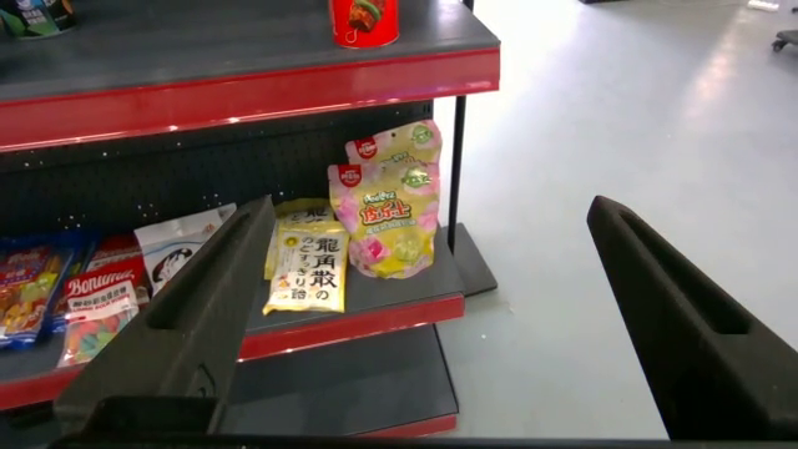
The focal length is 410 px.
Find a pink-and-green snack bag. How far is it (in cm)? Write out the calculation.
Location: (383, 197)
Endpoints: (342, 223), (437, 219)
Size in the image = √((437 − 342)² + (223 − 219)²) = 95 px
Real size ≈ 15.1 cm
Depth = focal length × real size ÷ size in the image = 410 × 15.1 ÷ 95 = 65.2 cm
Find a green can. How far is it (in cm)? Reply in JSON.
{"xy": [48, 20], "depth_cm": 44.0}
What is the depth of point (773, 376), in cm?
6.9
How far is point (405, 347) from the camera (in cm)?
104.3
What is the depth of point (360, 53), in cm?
37.3
